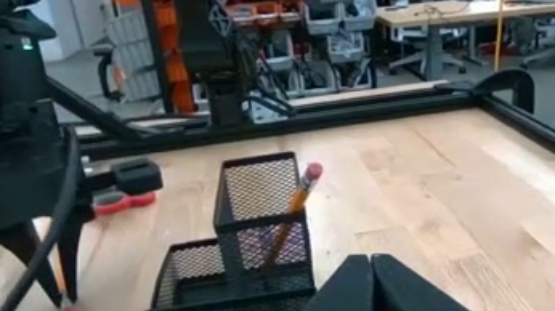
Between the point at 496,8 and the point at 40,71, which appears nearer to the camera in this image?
the point at 40,71

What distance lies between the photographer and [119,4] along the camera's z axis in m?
2.641

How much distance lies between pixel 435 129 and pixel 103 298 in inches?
18.43

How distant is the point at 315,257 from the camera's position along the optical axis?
0.433 meters

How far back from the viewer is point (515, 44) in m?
3.903

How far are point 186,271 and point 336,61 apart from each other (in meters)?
1.966

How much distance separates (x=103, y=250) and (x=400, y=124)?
0.431m

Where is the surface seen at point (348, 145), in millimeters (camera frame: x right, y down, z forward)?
(94, -13, 676)

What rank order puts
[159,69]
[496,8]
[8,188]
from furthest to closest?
[159,69], [496,8], [8,188]

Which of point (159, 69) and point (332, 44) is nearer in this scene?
point (332, 44)

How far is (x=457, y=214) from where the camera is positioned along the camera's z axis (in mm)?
468

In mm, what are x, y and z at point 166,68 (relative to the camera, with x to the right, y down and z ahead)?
(-521, -409, 2530)

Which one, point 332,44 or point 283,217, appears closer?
point 283,217

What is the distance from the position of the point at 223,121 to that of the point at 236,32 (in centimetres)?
12.2

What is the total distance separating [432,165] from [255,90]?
0.305 metres

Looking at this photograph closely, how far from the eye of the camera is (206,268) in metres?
0.416

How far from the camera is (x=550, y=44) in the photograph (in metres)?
3.854

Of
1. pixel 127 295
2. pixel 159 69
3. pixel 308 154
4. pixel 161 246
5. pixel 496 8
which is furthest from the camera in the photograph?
pixel 159 69

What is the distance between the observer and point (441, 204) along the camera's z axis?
0.492 m

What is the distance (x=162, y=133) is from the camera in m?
0.737

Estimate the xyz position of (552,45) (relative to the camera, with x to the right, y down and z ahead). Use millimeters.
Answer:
(2105, -841, 3861)

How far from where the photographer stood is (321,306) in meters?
0.077

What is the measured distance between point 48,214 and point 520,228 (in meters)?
0.370
